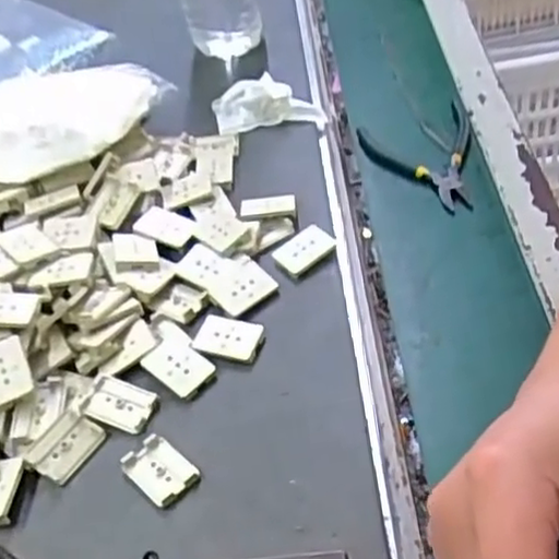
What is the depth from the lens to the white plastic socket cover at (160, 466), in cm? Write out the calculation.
Opposite edges: (129, 452), (177, 499)
True size across the view ~ 3.7 cm
Apparent size = sqrt((177 - 129)**2 + (499 - 452)**2) = 67 px
Focal length ~ 750 px
Depth = focal length * true size / apparent size = 750 * 3.7 / 67 = 41.4 cm
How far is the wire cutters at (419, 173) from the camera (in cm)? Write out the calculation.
Opposite edges: (355, 134), (471, 134)
True size across the view ~ 9.3 cm
Apparent size = 471 - 355 = 116 px
Depth = focal length * true size / apparent size = 750 * 9.3 / 116 = 60.1 cm
